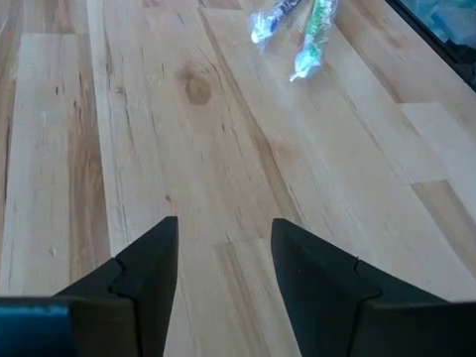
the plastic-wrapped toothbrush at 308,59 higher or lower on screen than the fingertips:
Higher.
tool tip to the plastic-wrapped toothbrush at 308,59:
0.17 m.
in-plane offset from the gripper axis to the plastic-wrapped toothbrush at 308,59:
0.07 m to the right, then 0.06 m up.
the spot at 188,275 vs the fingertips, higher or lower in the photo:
Lower.
